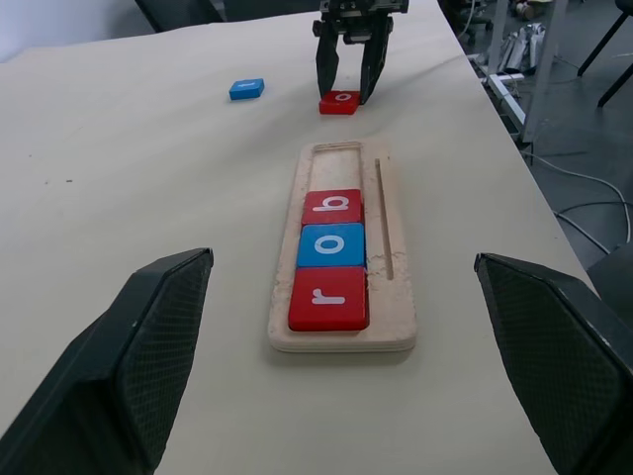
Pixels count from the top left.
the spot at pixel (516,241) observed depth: 8.2 inches
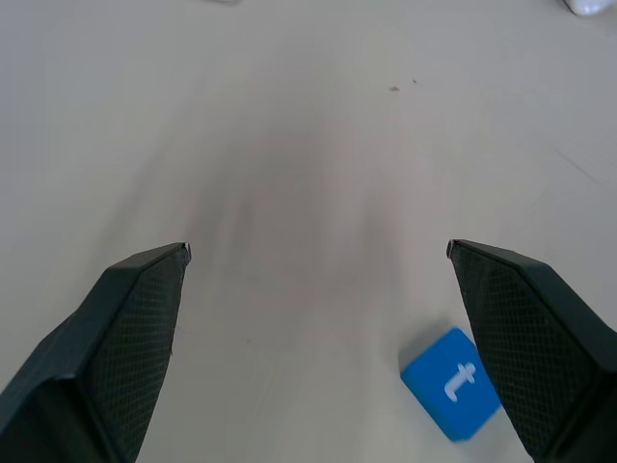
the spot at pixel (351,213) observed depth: 7.4 inches
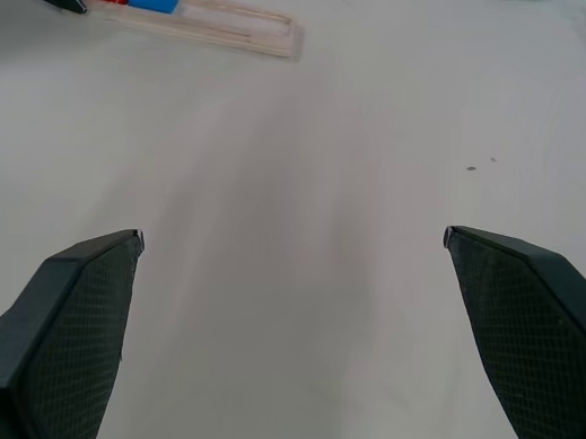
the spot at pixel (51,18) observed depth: 11.0 inches
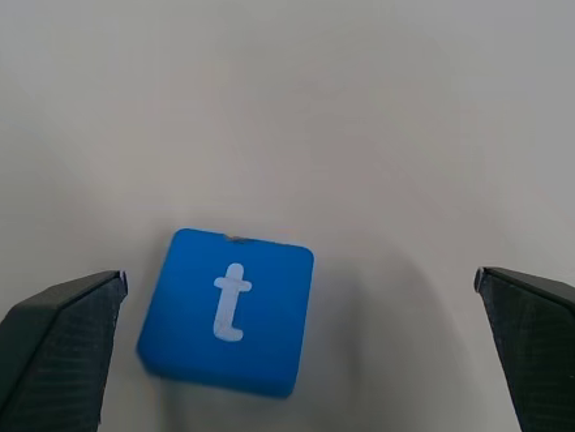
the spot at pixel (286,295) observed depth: 4.0 inches
